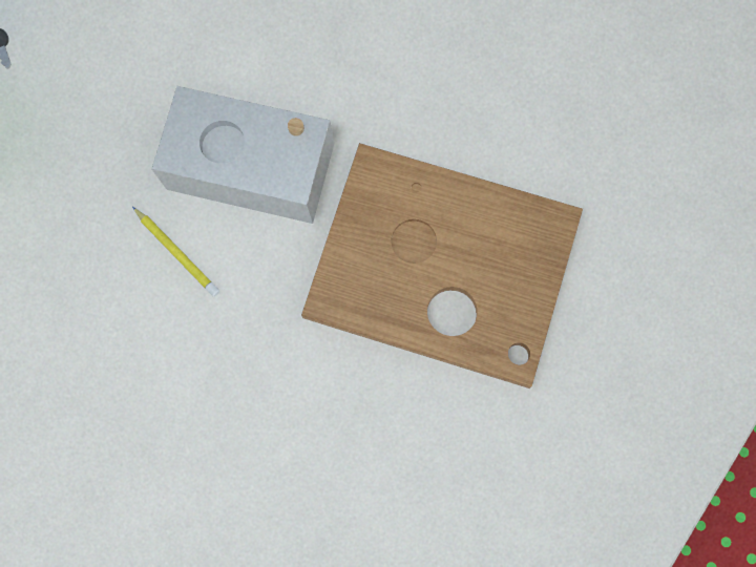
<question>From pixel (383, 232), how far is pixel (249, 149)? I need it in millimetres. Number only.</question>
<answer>130</answer>
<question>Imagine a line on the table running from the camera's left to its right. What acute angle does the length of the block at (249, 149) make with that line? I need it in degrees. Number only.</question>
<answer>14</answer>
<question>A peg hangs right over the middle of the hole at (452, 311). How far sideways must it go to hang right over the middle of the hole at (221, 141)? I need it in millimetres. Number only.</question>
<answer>229</answer>
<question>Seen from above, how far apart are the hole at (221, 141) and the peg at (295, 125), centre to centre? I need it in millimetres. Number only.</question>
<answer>61</answer>
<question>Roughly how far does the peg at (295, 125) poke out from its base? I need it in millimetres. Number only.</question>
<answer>7</answer>
